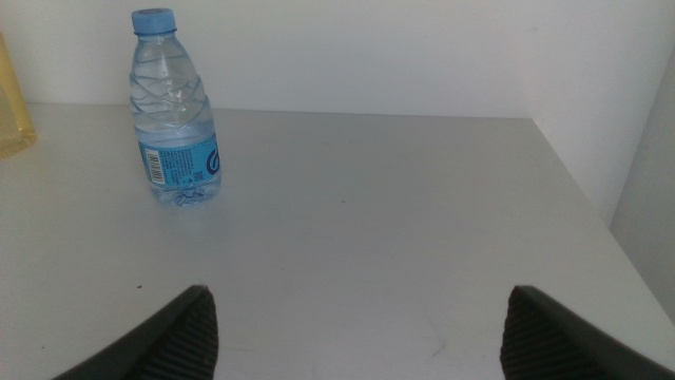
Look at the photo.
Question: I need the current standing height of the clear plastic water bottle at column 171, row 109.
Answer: Approximately 159mm

